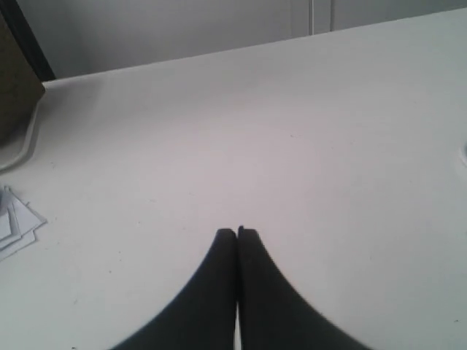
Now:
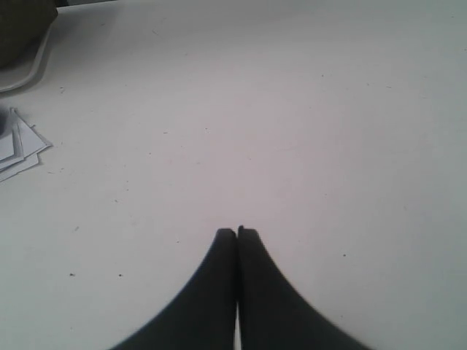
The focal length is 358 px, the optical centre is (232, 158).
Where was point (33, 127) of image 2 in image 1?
[27, 204]
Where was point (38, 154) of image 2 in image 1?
[34, 231]
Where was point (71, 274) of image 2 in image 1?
out of view
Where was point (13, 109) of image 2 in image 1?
[7, 187]
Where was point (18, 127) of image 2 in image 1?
[13, 205]
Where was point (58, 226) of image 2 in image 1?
[57, 301]
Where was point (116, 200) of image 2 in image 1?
[110, 271]
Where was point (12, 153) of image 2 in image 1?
[9, 232]
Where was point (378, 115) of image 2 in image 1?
[340, 169]
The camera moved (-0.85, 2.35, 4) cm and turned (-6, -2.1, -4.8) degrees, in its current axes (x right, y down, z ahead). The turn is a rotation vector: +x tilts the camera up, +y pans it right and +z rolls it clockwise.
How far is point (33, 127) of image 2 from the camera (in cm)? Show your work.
Match in image 1: (27, 204)
Lens distortion: small
With the camera's turn undone = (27, 204) rotated by (6, 2.1, 4.8) degrees = (44, 149)
Shift in y = 149 − 127 = 22 px
Pixels from centre = 149 − 158 = -9 px
Depth = (focal length × move down − pixels from centre × move ahead) / shift = (358 × 2.35 − (-9) × 4) / 22 = (841.3 − (-36)) / 22 = 877.3 / 22 = 39.9 cm
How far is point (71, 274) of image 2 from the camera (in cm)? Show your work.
Match in image 1: out of view, so can't triangulate
Depth ≈ 26.6 cm
